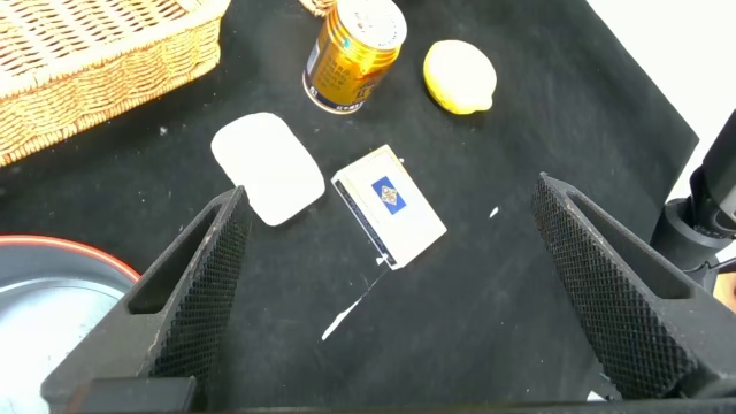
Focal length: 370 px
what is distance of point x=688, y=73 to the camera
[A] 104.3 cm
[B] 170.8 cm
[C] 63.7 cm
C

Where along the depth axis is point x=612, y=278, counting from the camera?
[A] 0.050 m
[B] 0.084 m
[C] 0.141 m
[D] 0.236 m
B

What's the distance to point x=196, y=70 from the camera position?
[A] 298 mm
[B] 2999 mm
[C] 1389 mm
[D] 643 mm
A

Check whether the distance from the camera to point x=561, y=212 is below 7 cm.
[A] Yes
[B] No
B

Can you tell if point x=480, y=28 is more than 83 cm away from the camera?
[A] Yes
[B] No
B

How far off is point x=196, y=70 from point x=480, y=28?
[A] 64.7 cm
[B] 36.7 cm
B

